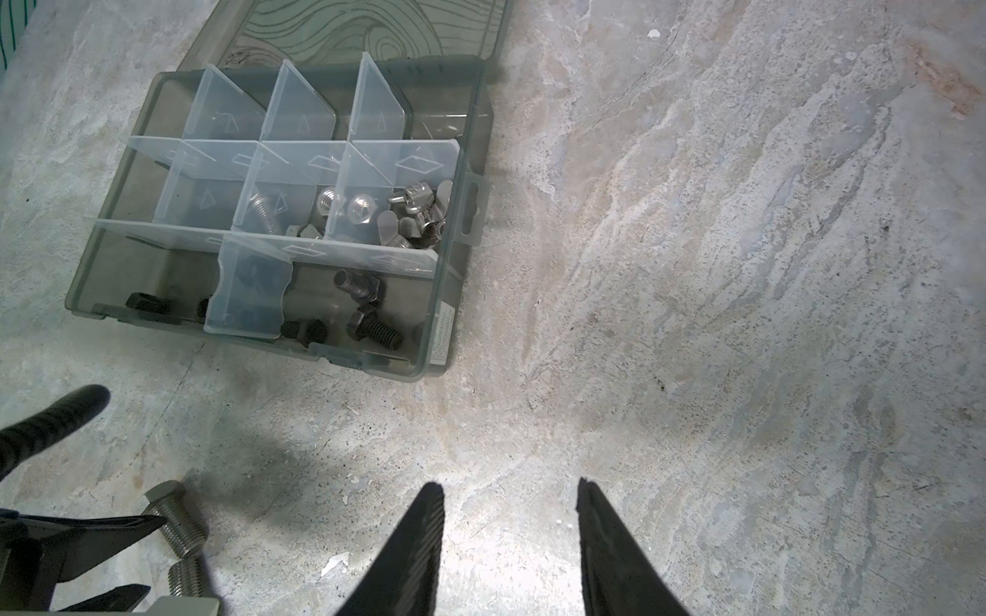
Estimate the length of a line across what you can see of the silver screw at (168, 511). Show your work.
Actual span: about 5.1 cm
Endpoints: (157, 485), (188, 555)
Apparent span = sqrt((188 - 157)^2 + (555 - 485)^2) = 77 px
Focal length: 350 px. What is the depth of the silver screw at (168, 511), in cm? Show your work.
Depth = focal length * actual span / apparent span = 350 * 5.1 / 77 = 23.2 cm
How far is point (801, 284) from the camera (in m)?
0.200
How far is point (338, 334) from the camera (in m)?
0.256
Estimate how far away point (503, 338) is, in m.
0.231
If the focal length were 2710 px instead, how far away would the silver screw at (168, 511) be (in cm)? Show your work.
Depth = focal length * actual span / apparent span = 2710 * 5.1 / 77 = 179.5 cm
